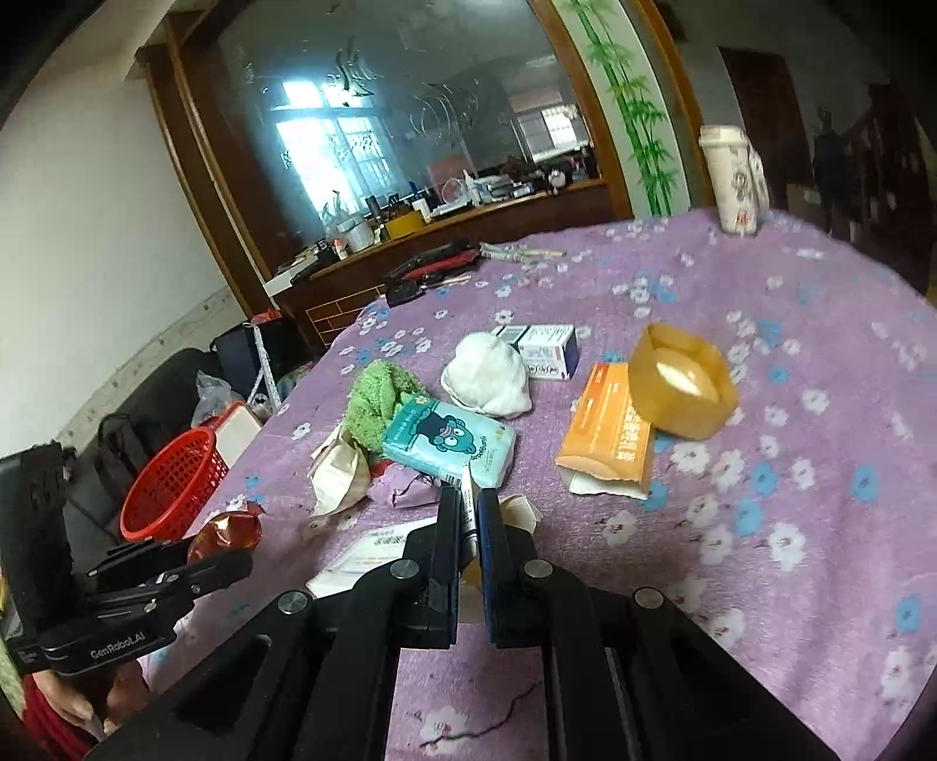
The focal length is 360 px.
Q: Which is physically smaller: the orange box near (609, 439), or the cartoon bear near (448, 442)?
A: The cartoon bear.
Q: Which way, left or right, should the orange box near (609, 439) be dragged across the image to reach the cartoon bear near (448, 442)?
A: Left.
